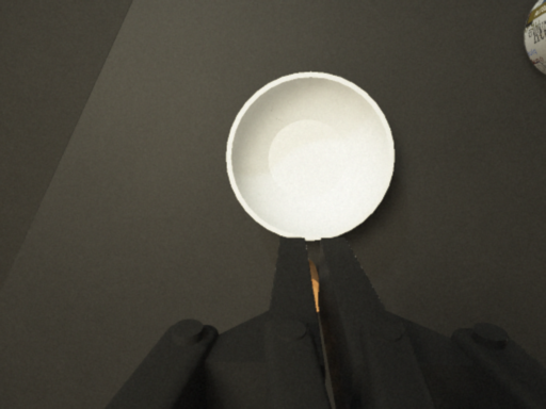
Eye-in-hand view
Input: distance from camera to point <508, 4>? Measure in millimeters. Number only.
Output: 289
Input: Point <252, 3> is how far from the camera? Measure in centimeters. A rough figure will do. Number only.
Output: 30
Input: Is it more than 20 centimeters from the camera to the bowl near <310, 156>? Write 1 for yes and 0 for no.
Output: 1
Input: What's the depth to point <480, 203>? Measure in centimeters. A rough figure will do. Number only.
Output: 30
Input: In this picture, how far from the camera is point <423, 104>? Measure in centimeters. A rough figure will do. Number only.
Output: 30
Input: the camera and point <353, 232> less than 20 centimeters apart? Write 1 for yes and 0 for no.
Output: 0
